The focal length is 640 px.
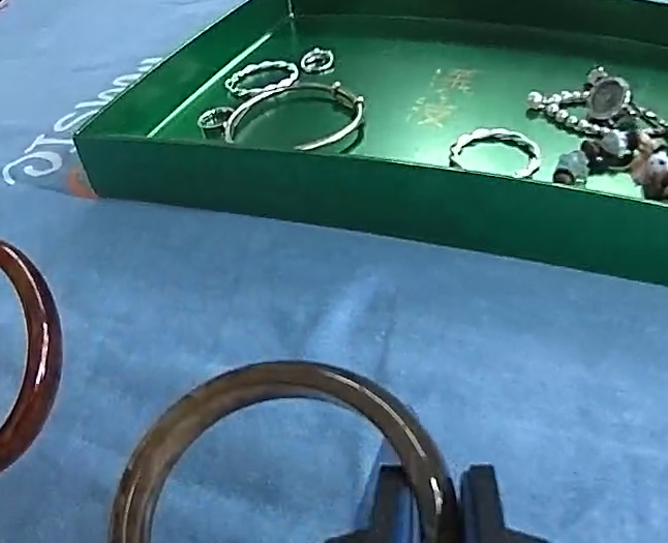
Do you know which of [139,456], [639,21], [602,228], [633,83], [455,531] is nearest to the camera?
[455,531]

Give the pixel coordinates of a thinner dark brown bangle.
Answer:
(199, 416)

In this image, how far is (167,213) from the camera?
0.280 m

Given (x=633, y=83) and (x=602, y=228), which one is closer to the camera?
(x=602, y=228)

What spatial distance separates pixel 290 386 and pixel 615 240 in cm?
12.8

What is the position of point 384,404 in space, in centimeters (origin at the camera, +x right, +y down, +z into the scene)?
(1.0, 2.7, 12.4)

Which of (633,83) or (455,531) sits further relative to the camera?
(633,83)

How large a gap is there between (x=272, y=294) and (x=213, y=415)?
100 mm

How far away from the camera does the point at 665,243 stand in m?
0.191

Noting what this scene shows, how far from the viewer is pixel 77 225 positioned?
28.9 centimetres

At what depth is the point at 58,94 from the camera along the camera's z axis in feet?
1.383

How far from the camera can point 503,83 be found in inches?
12.55

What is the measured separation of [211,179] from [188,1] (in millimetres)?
340

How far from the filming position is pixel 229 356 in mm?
212

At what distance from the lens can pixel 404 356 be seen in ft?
0.650

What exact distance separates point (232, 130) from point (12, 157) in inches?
6.21

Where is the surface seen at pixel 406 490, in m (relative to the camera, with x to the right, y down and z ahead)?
(0.012, 0.039, 0.109)

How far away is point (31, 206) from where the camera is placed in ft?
1.021
